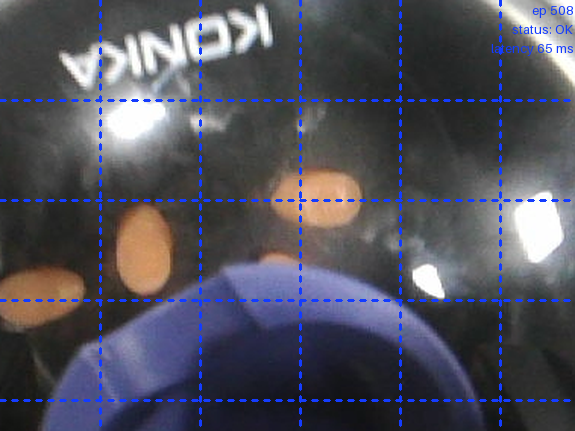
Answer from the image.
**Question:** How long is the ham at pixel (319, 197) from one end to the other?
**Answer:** 2.7 cm end to end.

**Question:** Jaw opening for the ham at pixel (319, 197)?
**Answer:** Looks like 1.8 cm.

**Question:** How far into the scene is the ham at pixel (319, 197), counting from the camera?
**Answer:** It's 22.6 cm away.

